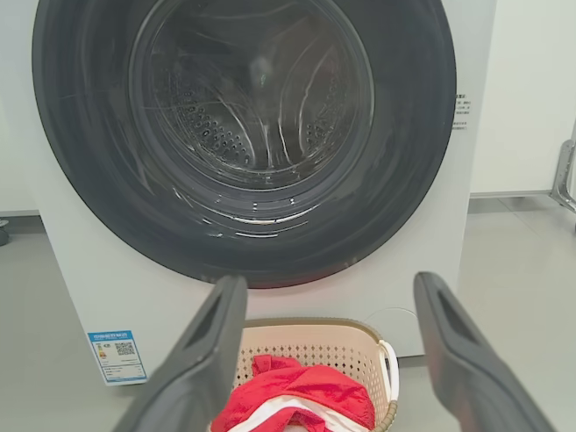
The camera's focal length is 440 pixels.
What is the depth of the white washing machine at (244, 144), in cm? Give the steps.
True size ≈ 54.3 cm
Opposite edges: (18, 144), (474, 144)
Size in pixels = 474 - 18 = 456 px
Distance from the camera = focal length · true size / size in pixels = 440 · 54.3 / 456 = 52.4 cm
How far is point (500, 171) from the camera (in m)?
1.195
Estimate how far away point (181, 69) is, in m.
0.503
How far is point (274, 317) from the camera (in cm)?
63.0
